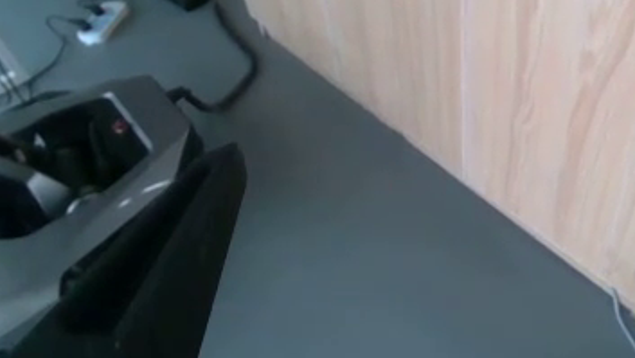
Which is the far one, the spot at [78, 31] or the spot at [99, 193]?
The spot at [78, 31], by depth.
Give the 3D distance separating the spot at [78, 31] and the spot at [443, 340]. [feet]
Looks like 4.3 ft.
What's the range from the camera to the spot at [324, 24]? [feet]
It's about 4.2 ft away.
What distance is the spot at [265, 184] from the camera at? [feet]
The camera is 4.4 ft from the spot at [265, 184].
